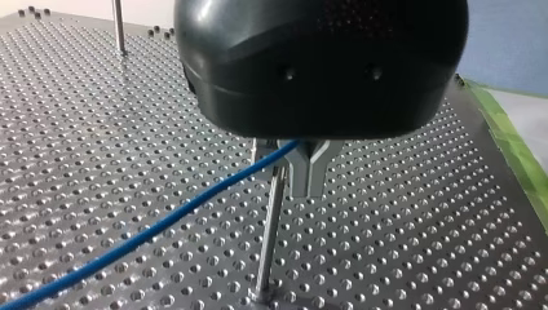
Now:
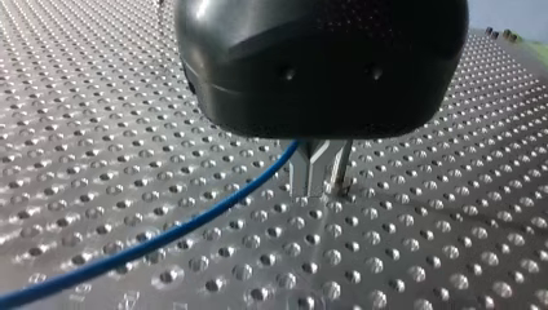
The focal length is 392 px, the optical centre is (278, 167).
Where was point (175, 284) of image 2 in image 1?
out of view
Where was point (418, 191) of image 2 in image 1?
[334, 292]
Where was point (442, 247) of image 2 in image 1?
out of view
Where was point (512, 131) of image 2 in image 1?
[433, 210]
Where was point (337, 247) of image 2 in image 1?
out of view
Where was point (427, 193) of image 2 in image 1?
[341, 294]
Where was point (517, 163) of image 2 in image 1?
[429, 251]
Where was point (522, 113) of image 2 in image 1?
[448, 186]
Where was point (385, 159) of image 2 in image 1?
[311, 255]
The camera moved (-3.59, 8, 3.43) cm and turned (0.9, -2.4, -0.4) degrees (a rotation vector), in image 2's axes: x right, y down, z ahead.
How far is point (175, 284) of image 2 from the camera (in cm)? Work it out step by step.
Same point in image 1: out of view, so can't triangulate
Estimated depth ≈ 16.6 cm
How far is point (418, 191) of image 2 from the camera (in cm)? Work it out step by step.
Same point in image 1: (334, 292)
Lens distortion: small
Corrected for the turn = (334, 292) rotated by (-0.9, 2.4, 0.4) degrees = (350, 300)
Shift in y = 300 - 191 = 109 px
Pixels from centre = 300 - 167 = 133 px
Depth = (focal length * move down - pixels from centre * move ahead) / shift = (392 * 8 - 133 * 3.43) / 109 = (3136 - 456.19) / 109 = 2679.81 / 109 = 24.6 cm
